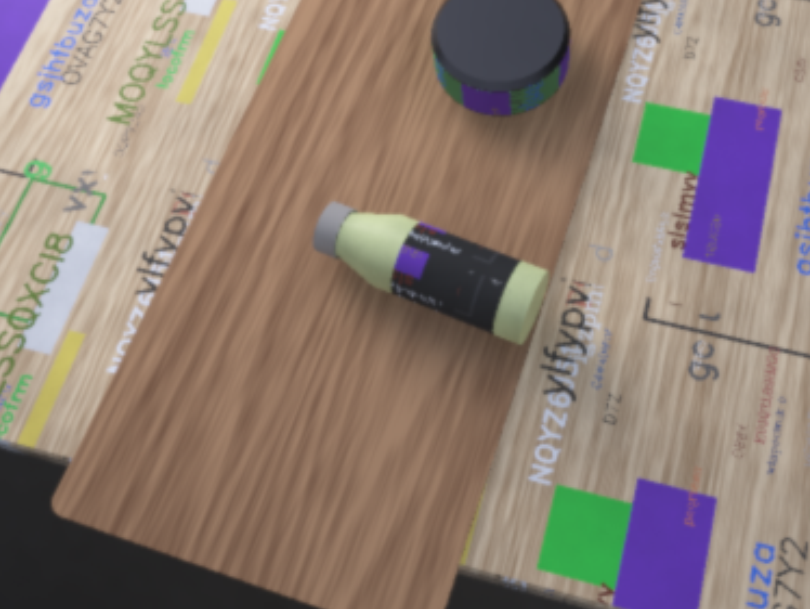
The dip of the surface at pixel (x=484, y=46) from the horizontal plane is 0°.
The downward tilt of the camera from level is 67°.
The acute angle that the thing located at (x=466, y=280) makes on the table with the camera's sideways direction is 26°.
